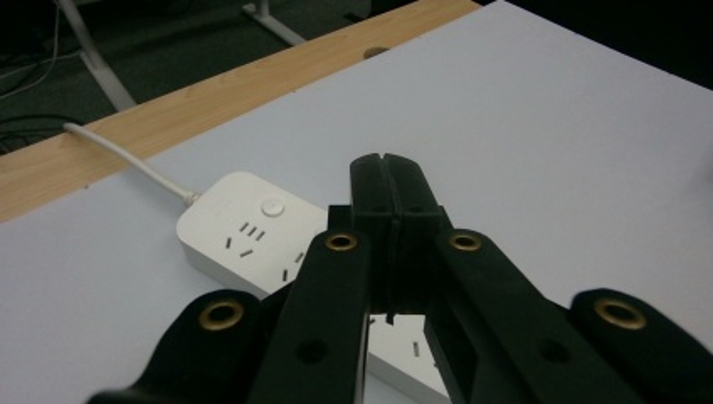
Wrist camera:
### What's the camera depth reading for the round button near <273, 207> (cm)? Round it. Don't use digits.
twenty-four centimetres

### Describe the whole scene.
A black gripper with its jaws closed reaches over a table covered with a white sheet. A white power strip lies beneath it, with its cord running toward the table's wooden edge. Beyond the table there is a dark floor with some cables and pale metal legs.

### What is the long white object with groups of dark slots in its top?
It is a power strip.

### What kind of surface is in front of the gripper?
It is a wooden table mostly covered by a plain white sheet.

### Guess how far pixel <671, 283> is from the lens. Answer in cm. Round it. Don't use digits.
twenty-seven centimetres

